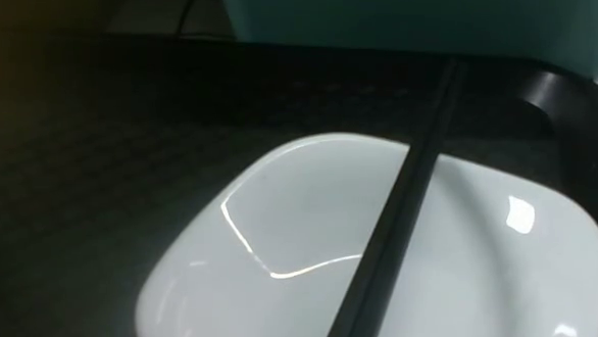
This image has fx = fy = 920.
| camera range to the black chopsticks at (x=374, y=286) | 28 cm. |
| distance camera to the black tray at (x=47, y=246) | 34 cm. |
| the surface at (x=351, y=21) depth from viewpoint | 40 cm. |
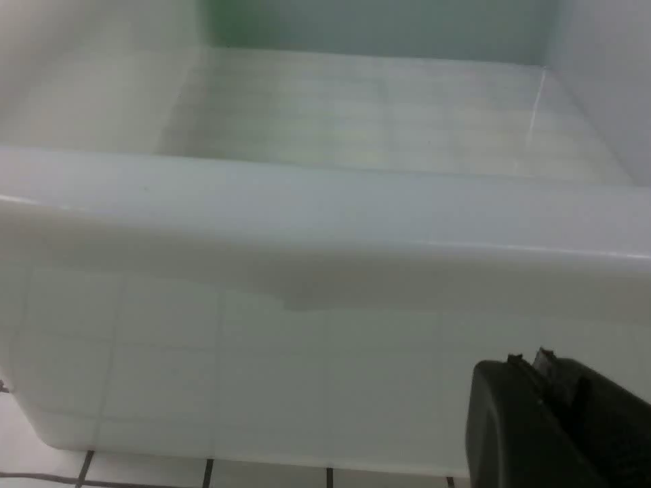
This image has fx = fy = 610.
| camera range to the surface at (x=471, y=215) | 14 cm. |
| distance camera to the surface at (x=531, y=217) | 14 cm. |
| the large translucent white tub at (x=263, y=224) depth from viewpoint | 13 cm. |
